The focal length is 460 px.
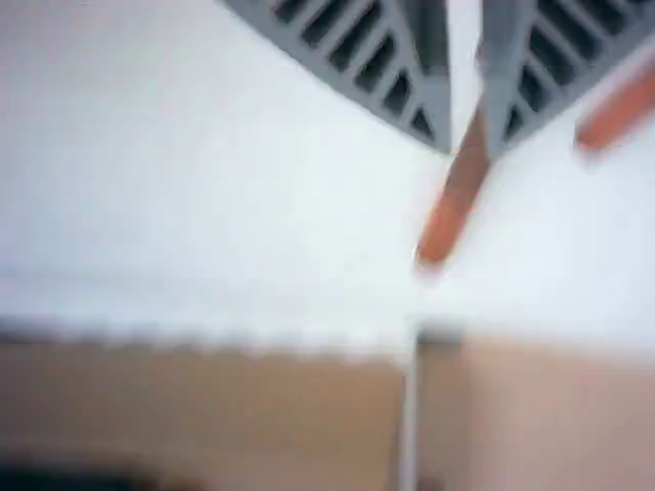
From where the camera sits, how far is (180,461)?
18.1 centimetres

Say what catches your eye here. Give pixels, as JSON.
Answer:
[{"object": "copper bolt", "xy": [450, 204]}]

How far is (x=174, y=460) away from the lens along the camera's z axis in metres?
0.181

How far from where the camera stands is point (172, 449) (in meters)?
0.183

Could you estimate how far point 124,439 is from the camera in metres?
0.183

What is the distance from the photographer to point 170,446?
7.25 inches
